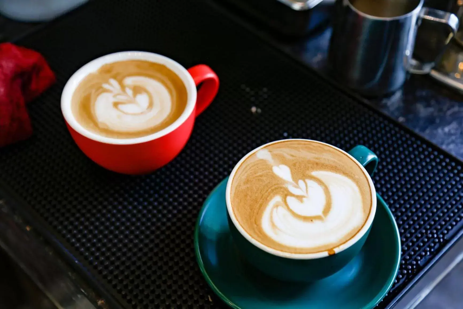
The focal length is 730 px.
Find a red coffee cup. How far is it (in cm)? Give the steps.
Position in the image: (151, 143)
Edges: (77, 144), (218, 86)
Span in pixels = √((218 - 77)² + (144 - 86)²) = 152 px
Actual span ≈ 12.1 cm
Depth = focal length · actual span / span in pixels = 730 · 12.1 / 152 = 58.1 cm
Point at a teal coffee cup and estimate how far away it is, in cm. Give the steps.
Position in the image: (302, 260)
Edges: (247, 262), (377, 164)
Span in pixels = √((377 - 247)² + (262 - 164)²) = 163 px
Actual span ≈ 10.9 cm
Depth = focal length · actual span / span in pixels = 730 · 10.9 / 163 = 48.8 cm
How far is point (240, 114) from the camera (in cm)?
67.2
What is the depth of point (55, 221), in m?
0.585
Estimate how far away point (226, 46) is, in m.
0.737
